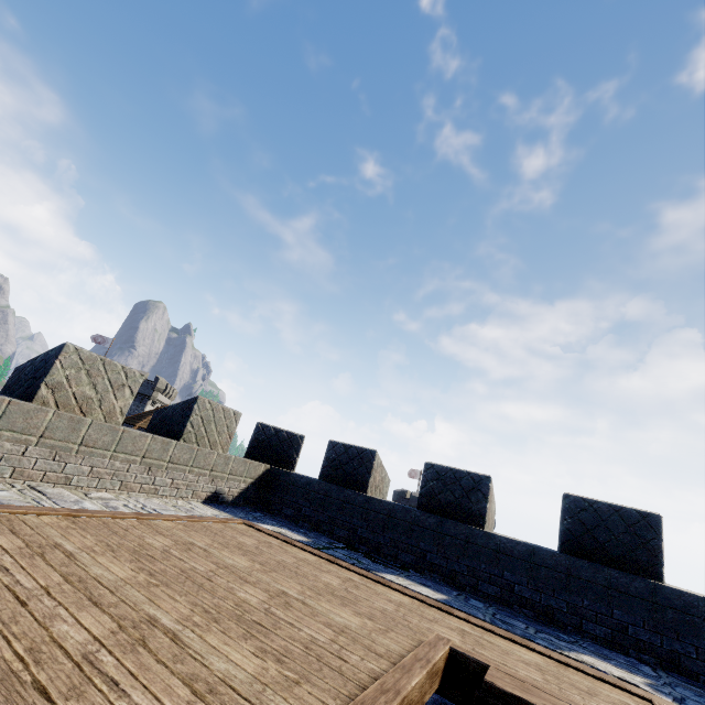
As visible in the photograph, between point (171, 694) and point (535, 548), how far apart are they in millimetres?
5936

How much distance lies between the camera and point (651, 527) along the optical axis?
558cm

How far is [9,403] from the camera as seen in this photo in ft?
15.2

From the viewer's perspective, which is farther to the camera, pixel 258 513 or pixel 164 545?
pixel 258 513

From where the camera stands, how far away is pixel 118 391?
19.8ft

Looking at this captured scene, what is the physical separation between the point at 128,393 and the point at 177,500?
2.28m

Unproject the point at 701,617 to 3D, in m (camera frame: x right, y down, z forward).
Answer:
(4.74, 3.60, 4.79)

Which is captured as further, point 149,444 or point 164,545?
point 149,444

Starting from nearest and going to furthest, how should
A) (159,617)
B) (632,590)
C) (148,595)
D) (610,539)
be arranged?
(159,617) < (148,595) < (632,590) < (610,539)

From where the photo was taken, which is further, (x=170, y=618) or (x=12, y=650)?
(x=170, y=618)

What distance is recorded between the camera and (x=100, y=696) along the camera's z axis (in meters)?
1.64

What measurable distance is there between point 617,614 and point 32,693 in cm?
682

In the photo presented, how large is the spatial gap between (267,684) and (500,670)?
2.13 m

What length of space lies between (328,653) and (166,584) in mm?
1487

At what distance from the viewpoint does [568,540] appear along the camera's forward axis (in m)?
5.96

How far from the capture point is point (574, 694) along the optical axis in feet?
10.3

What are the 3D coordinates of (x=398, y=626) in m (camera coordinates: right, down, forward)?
(0.46, 2.77, 3.57)

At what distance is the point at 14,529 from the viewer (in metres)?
3.26

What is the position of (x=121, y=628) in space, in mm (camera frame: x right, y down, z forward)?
(-1447, 1731, 2211)

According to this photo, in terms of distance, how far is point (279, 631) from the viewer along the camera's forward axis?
275cm

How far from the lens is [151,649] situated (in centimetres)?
210

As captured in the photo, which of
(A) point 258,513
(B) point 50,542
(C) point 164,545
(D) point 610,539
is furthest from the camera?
(A) point 258,513

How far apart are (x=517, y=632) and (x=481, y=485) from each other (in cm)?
264
